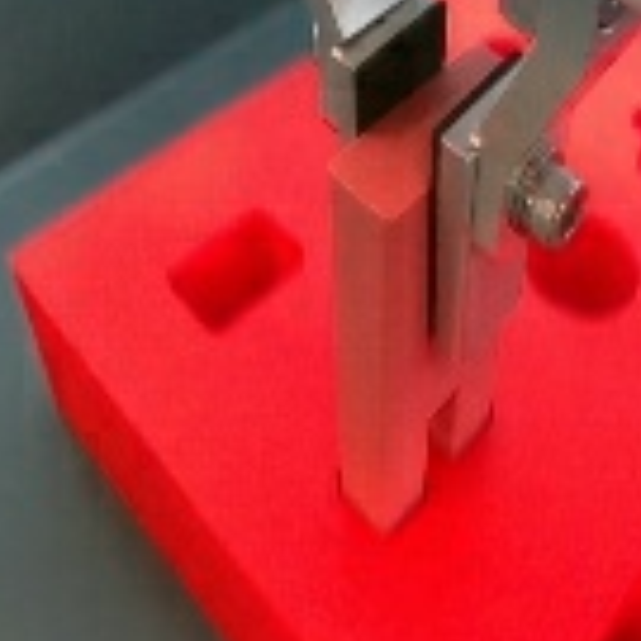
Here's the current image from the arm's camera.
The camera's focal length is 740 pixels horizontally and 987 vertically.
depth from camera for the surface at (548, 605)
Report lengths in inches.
I'd estimate 6.2 inches.

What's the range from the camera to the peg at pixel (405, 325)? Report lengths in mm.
I'd say 139 millimetres.

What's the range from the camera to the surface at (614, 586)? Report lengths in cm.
It's 15.8 centimetres away.

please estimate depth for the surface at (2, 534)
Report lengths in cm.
About 23.0 centimetres.

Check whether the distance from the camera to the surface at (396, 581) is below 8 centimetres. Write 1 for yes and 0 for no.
0

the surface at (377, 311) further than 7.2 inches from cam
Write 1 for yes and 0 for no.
0

